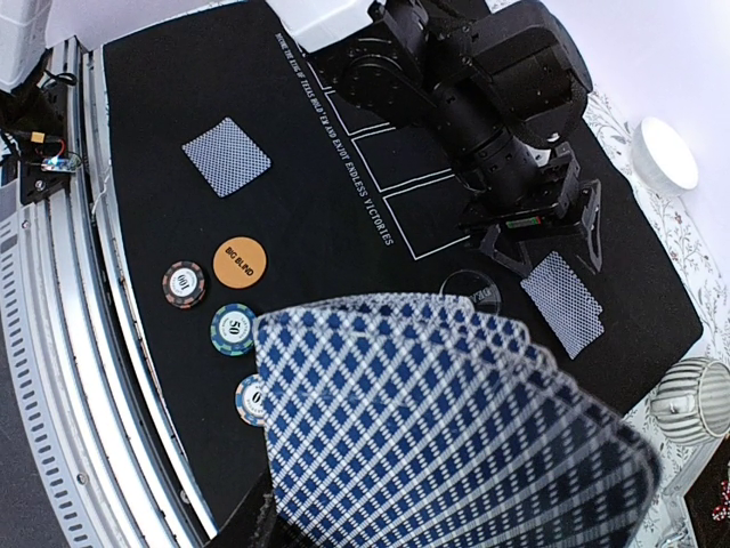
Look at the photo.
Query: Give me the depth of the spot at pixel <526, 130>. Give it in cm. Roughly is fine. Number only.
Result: 23
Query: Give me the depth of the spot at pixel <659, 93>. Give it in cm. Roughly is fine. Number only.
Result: 42
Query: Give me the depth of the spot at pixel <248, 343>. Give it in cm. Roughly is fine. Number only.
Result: 30
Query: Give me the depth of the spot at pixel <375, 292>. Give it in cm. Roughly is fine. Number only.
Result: 35
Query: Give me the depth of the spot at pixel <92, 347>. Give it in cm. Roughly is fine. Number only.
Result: 29
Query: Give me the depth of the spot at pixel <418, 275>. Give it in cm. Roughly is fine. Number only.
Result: 36
